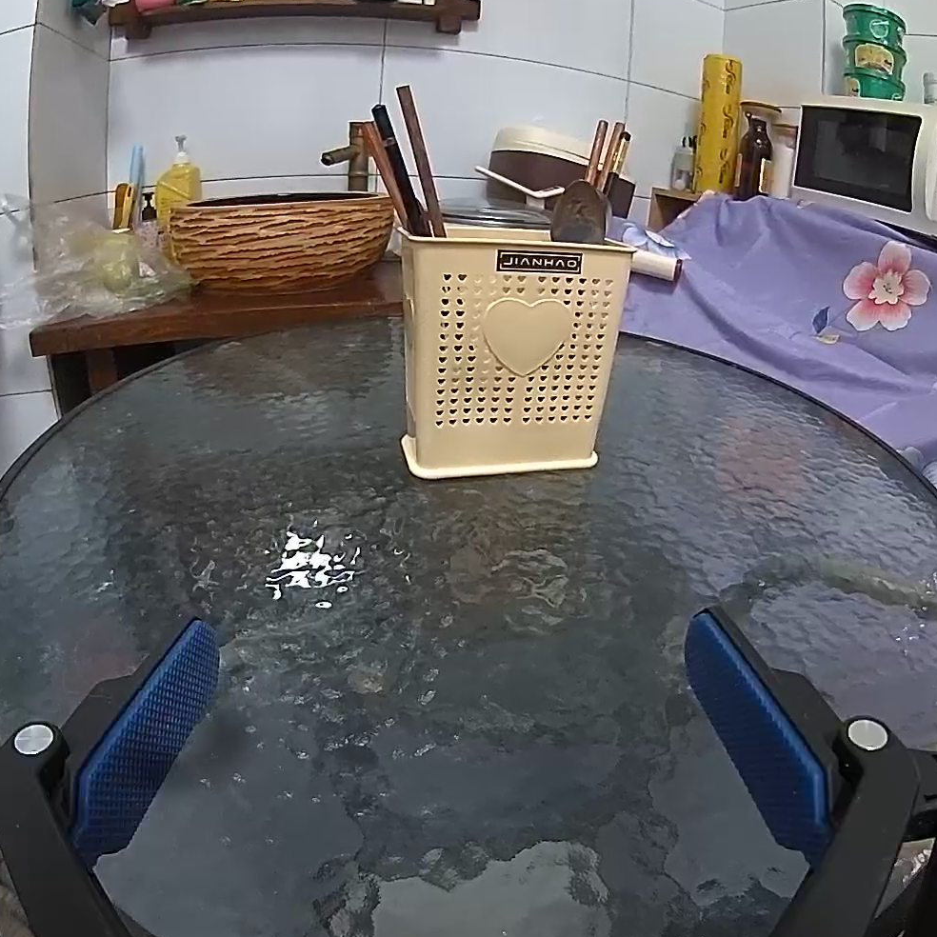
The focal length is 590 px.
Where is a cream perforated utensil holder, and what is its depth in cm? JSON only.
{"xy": [509, 315], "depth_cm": 33.9}
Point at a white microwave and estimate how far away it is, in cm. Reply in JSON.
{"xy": [907, 165], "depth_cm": 69.8}
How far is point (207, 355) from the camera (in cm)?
59.7
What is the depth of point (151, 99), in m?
0.94
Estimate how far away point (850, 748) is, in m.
0.06
